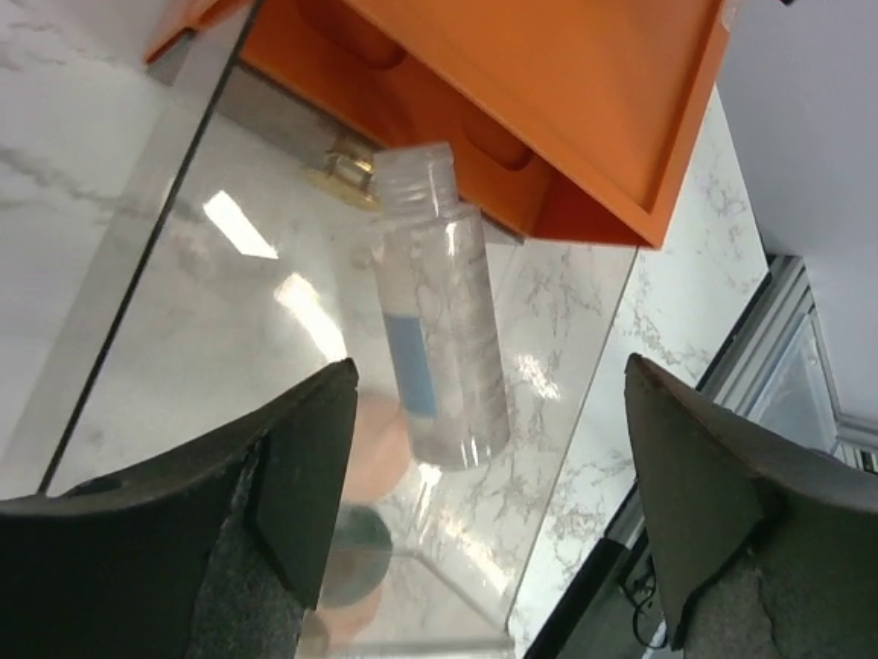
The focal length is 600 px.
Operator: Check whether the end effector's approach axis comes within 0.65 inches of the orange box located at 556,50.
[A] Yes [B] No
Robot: [B] No
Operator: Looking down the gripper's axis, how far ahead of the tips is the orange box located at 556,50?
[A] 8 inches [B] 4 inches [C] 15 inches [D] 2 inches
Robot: [B] 4 inches
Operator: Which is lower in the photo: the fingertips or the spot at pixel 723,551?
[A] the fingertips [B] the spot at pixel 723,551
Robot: [B] the spot at pixel 723,551
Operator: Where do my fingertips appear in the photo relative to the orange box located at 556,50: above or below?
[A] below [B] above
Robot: [A] below
